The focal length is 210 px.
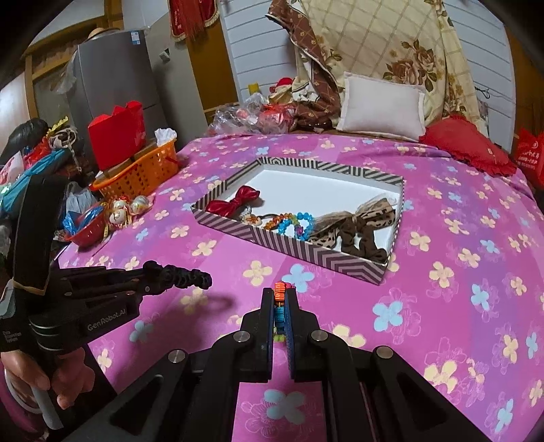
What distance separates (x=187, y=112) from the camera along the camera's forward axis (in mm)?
1368

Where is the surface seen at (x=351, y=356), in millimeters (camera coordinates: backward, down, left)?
(-62, 40, -27)

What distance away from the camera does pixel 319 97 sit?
810 millimetres

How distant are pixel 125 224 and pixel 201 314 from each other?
0.387 meters

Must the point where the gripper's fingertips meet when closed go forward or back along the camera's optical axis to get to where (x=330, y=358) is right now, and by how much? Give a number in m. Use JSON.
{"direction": "back", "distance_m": 0.067}

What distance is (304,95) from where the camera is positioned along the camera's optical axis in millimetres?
840

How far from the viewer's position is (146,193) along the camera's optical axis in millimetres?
558

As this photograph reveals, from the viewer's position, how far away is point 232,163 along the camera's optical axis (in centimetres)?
59.1

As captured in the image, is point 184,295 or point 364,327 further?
point 184,295

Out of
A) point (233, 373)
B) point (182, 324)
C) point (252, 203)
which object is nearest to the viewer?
point (233, 373)

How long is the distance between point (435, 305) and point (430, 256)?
0.079 metres

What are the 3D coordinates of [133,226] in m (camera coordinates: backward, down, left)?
(-0.430, -0.036, 0.342)

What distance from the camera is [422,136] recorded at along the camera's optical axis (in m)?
0.619

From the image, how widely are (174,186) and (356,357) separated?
619mm

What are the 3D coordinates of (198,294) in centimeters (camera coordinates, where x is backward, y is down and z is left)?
(-25.6, 6.9, 9.8)

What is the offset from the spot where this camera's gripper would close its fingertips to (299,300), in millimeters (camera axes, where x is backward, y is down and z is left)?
(-99, 29, -28)

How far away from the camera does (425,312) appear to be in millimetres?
179

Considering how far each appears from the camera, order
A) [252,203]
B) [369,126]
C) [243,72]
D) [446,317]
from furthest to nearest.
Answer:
[243,72], [369,126], [252,203], [446,317]

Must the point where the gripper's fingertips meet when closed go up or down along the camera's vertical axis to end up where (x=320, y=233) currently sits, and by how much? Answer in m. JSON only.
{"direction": "up", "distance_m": 0.048}

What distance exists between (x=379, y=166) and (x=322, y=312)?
403 mm

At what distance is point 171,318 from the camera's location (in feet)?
0.761

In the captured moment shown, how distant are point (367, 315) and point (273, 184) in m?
0.323

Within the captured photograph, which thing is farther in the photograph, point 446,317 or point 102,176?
point 102,176

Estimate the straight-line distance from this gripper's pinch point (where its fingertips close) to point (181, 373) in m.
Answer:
0.082

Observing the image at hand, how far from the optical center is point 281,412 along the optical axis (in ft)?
0.460

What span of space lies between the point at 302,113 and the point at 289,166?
22.71 inches

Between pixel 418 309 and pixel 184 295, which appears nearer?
pixel 418 309
